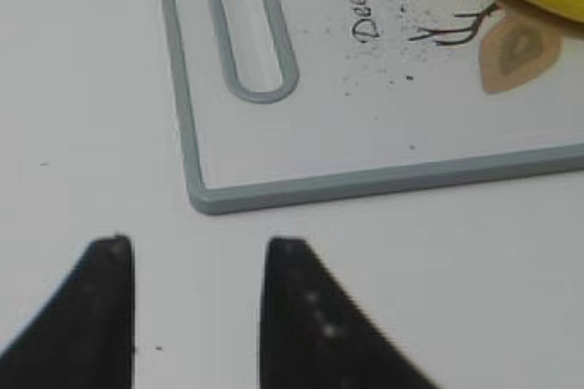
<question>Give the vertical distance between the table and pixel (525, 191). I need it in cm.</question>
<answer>Pixel (525, 191) is 0.0 centimetres above the table.</answer>
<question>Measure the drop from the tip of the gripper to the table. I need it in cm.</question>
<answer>The fingertips are 23.9 centimetres off the table.</answer>
